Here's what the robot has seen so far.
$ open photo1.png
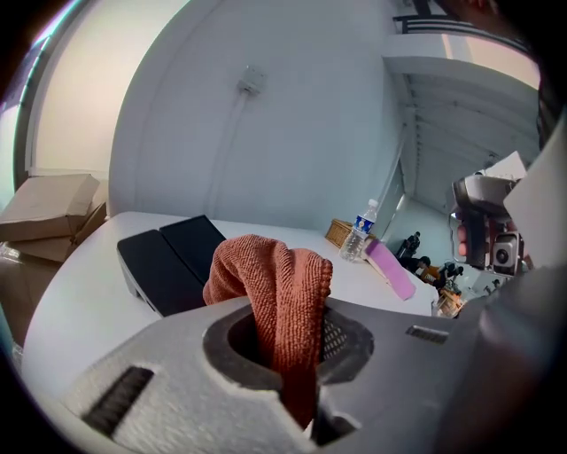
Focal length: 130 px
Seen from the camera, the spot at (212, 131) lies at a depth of 353mm.
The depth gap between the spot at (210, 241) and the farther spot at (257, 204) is 410mm.
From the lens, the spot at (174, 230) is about 130mm away.
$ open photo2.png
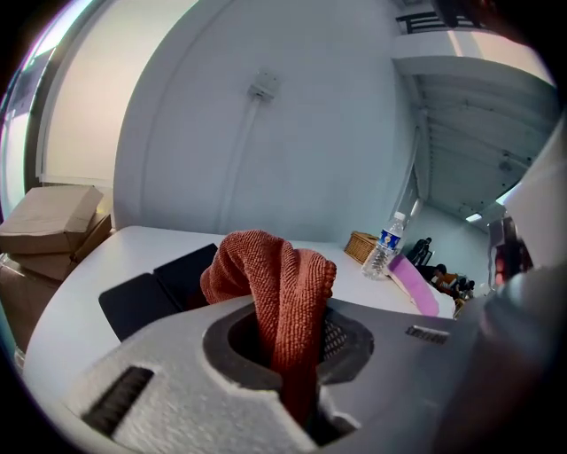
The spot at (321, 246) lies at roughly 553mm from the camera.
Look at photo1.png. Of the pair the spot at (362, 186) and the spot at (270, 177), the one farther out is the spot at (362, 186).
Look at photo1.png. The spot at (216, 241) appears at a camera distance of 164mm.
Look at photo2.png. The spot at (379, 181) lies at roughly 843mm from the camera.
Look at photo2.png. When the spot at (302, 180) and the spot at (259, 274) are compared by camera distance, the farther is the spot at (302, 180).
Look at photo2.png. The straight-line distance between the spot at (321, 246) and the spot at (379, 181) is 752mm.
